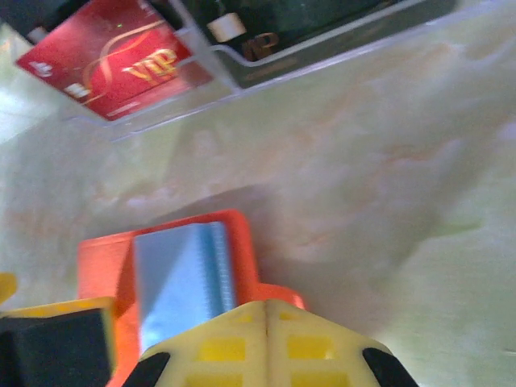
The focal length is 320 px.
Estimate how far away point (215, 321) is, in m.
0.078
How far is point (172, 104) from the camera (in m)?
0.169
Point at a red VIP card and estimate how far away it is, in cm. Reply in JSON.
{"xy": [114, 56], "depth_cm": 14.3}
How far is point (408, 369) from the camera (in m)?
0.104
